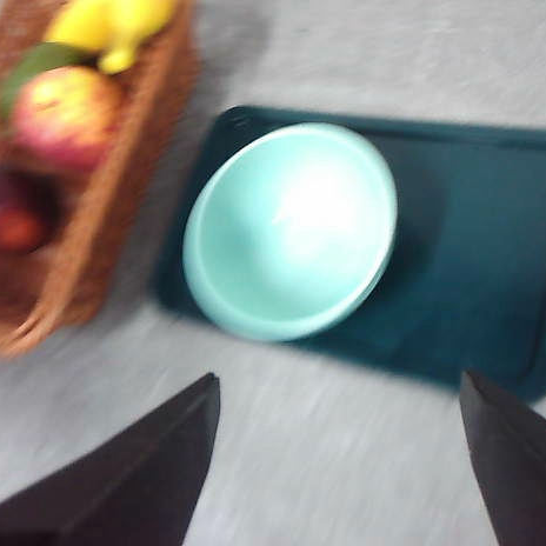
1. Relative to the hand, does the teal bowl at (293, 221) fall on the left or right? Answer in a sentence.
The teal bowl at (293, 221) is positioned to the gripper's left.
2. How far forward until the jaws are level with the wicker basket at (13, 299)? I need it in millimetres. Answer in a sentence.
Along the gripper's pointing direction, the wicker basket at (13, 299) lies ahead of the fingertips by 258 mm.
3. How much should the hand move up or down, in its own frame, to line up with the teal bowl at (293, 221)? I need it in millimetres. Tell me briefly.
The gripper should go 29 mm down.
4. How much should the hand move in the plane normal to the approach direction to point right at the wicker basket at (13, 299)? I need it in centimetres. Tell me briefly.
Go 24.2 cm to the left and 9.8 cm down.
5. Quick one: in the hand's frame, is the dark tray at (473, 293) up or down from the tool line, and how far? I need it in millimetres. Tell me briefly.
It's 55 mm down in the gripper's frame.
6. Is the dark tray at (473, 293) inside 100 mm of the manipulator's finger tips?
no
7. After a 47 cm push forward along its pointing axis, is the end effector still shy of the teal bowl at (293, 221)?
no
